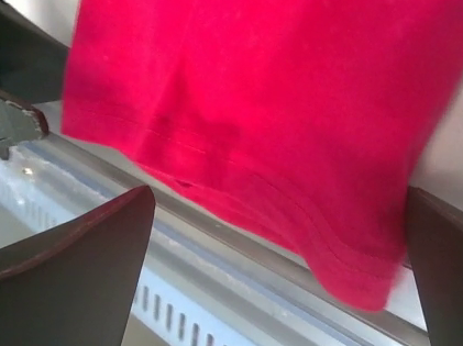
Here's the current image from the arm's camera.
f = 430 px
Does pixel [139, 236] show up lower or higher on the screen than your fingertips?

lower

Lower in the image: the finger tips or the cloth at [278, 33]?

the finger tips

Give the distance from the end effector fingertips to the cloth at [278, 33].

63 mm

